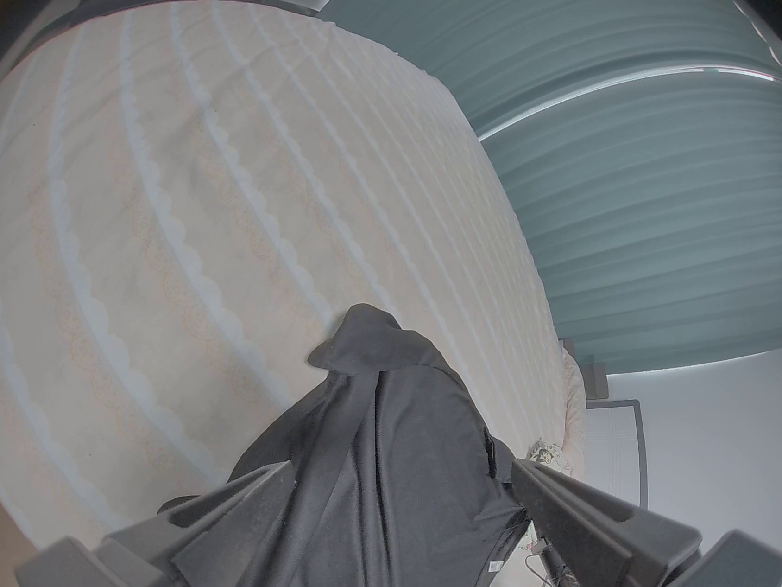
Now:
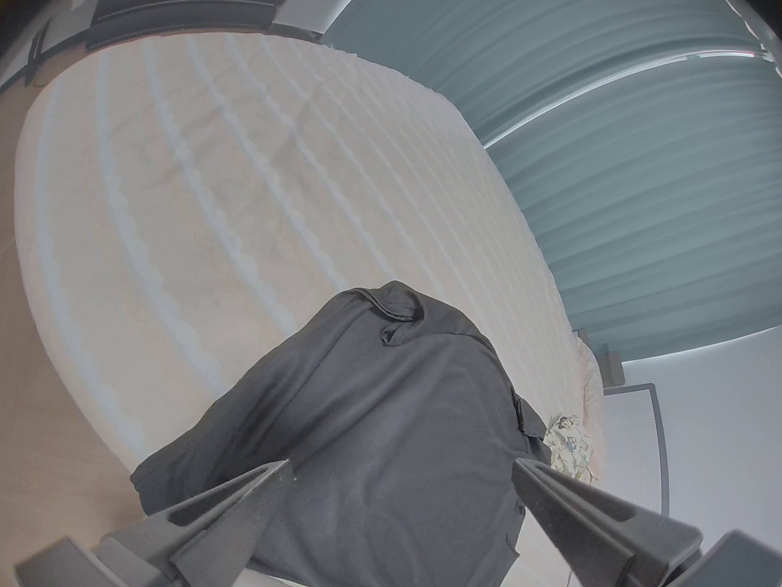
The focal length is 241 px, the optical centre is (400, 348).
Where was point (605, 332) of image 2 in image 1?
[593, 343]
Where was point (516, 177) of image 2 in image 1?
[513, 173]
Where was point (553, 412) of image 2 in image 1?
[532, 440]
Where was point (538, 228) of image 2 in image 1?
[531, 230]
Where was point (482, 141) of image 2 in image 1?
[478, 131]
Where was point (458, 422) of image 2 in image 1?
[408, 491]
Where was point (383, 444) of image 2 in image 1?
[294, 541]
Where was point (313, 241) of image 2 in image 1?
[192, 263]
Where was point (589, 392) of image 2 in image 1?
[571, 410]
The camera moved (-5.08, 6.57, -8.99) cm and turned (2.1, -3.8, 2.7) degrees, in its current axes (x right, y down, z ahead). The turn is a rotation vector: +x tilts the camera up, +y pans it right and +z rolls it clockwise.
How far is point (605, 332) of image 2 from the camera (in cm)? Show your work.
Same point in image 1: (593, 343)
Lens distortion: too large to triangulate
Depth ≈ 145.8 cm
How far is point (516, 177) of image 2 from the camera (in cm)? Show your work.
Same point in image 1: (513, 173)
Lens distortion: too large to triangulate
Depth ≈ 116.8 cm
